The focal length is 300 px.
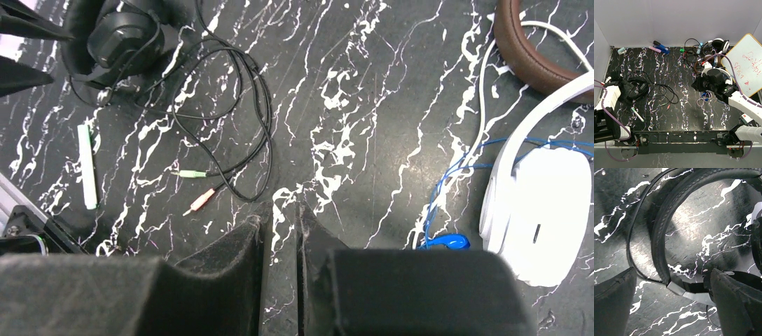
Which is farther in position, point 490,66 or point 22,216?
point 22,216

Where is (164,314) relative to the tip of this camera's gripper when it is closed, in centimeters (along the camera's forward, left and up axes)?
(-10.9, 1.0, -0.2)

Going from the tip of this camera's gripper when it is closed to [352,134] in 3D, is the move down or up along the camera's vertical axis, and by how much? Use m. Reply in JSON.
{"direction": "up", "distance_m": 0.053}

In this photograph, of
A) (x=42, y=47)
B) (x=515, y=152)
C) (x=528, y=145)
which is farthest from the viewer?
(x=42, y=47)

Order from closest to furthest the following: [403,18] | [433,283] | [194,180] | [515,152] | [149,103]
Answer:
1. [433,283]
2. [515,152]
3. [403,18]
4. [194,180]
5. [149,103]

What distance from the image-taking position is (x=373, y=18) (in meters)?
0.301

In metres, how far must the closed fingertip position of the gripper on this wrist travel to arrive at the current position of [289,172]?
0.169

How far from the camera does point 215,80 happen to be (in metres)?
0.364

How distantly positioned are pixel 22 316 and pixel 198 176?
33.9cm

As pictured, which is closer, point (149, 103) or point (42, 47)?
point (149, 103)

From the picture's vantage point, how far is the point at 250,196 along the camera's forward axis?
0.331 m

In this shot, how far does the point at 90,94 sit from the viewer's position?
445 millimetres

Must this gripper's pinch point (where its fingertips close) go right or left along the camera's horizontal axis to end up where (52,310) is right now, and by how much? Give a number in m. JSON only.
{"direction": "left", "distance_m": 0.016}

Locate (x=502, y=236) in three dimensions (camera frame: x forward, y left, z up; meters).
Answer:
(0.191, -0.130, -0.042)

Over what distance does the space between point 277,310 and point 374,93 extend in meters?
0.235

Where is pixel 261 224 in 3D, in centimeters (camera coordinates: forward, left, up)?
(12.2, 1.4, -2.1)

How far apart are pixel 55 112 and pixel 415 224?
54.4 cm

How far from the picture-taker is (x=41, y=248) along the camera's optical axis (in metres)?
0.421

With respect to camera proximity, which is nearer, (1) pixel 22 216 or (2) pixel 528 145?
(2) pixel 528 145

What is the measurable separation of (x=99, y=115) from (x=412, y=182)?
0.429 meters

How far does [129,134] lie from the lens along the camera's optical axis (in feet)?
1.338

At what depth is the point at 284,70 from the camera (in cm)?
33.1

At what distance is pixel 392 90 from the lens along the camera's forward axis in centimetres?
28.8

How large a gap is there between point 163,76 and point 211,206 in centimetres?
18.9

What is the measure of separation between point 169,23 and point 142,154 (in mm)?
177

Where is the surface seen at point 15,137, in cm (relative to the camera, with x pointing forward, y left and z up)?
(50.4, 47.2, 5.5)

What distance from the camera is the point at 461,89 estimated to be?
266 mm
